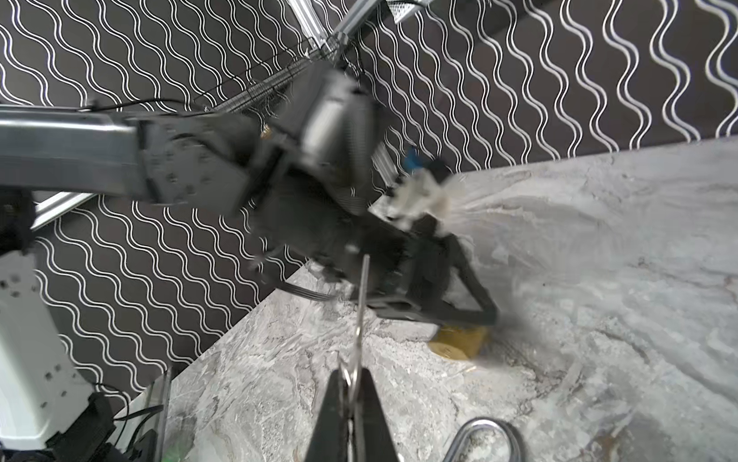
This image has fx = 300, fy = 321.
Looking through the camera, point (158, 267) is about 63.7 cm away.
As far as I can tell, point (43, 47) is 50.5 cm from the camera.
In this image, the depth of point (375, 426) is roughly 7.1 cm.
